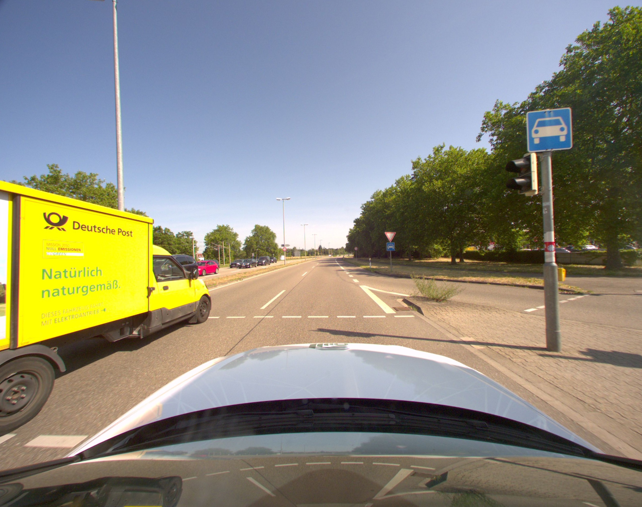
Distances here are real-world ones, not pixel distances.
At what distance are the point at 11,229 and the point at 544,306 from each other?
9804mm

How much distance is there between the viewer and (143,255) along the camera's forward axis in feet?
13.6

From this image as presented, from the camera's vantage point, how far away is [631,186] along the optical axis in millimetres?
12515

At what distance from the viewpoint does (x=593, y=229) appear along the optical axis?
16.8 meters

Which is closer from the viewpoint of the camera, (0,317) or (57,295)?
(0,317)

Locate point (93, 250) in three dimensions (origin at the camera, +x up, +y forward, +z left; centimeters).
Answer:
(2, 295, 284)

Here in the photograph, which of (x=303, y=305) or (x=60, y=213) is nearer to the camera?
(x=60, y=213)

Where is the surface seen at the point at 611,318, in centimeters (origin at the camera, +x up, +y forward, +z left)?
(-141, 519, -617)

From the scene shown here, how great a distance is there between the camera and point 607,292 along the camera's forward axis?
829cm

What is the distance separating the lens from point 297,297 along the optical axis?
8606mm

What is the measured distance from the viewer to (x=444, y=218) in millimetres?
30928

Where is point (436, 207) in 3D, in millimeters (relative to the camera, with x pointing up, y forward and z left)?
(5852, 32038, -14804)

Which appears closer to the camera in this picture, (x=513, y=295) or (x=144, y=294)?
(x=144, y=294)

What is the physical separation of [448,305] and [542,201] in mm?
20418

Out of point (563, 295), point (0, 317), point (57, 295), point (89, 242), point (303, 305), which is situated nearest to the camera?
point (0, 317)

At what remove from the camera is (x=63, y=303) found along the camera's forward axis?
2.59m

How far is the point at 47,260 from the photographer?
2464mm

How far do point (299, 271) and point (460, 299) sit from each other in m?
17.2

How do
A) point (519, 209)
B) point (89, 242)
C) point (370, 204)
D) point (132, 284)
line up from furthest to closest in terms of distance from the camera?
1. point (370, 204)
2. point (519, 209)
3. point (132, 284)
4. point (89, 242)

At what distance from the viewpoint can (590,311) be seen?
5799 millimetres

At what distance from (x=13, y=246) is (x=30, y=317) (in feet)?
2.24

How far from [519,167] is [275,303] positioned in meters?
6.72

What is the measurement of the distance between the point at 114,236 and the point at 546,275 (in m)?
19.1
